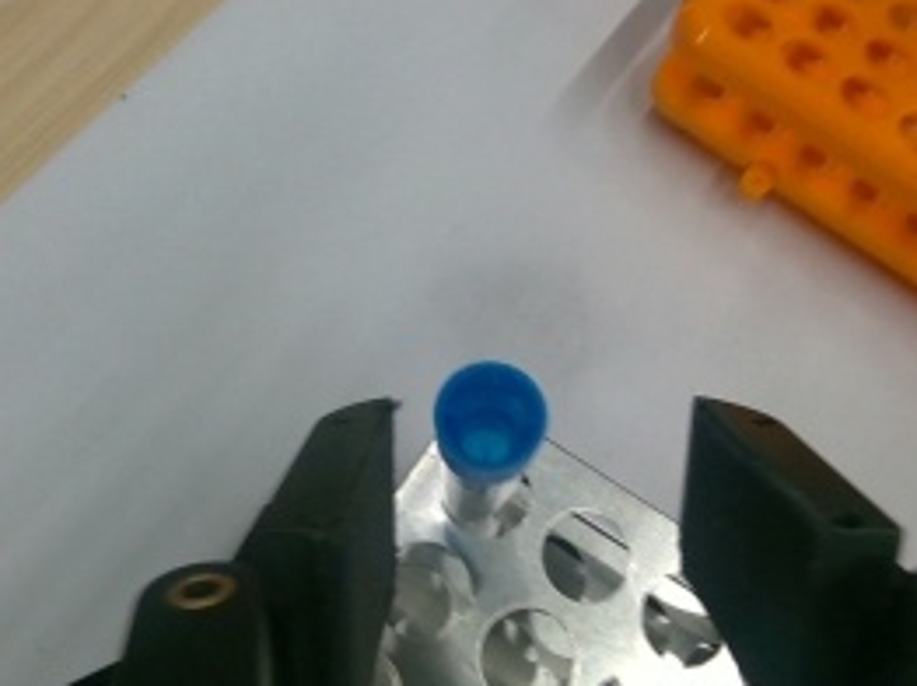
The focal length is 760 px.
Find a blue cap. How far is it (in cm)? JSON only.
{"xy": [491, 418], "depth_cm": 10.9}
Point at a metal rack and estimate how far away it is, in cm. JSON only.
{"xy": [572, 666], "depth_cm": 14.5}
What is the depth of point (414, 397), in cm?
23.7
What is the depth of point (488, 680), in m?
0.142
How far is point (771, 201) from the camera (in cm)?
28.4
